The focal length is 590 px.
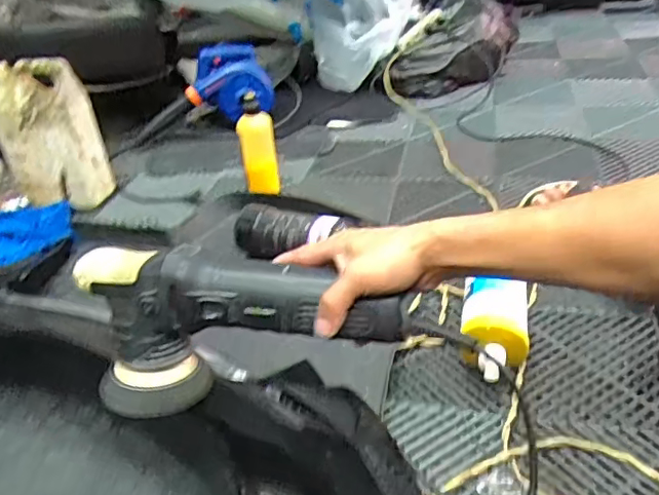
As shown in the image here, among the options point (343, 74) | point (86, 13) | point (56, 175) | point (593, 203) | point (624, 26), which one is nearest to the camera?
point (593, 203)

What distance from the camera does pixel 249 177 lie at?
1.133 meters

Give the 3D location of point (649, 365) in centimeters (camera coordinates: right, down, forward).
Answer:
(39.6, 14.6, 72.6)

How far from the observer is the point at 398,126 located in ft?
4.575

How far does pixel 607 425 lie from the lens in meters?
0.665

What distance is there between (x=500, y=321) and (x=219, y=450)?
36.1 centimetres

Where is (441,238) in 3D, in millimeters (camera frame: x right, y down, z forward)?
(86, -7, 448)

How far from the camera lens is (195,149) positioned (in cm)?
136.3

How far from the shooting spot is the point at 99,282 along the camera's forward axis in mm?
524

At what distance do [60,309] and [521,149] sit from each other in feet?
3.157

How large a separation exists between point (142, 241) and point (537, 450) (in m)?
0.709

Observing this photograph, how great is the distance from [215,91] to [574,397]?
3.536 ft

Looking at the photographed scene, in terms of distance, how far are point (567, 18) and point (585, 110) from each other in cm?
69.9

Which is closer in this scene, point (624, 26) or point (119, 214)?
point (119, 214)

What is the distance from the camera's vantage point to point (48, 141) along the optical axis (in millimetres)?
1127

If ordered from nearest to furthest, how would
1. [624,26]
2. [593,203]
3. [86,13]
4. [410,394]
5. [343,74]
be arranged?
1. [593,203]
2. [410,394]
3. [86,13]
4. [343,74]
5. [624,26]

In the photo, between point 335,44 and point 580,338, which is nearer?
point 580,338

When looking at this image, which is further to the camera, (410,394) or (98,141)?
(98,141)

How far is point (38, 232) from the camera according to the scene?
106.0cm

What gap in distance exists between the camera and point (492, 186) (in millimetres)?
1115

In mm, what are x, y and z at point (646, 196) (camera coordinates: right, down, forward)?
(205, -33, 378)

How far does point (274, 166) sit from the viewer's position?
44.25 inches

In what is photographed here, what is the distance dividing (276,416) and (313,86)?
1162mm
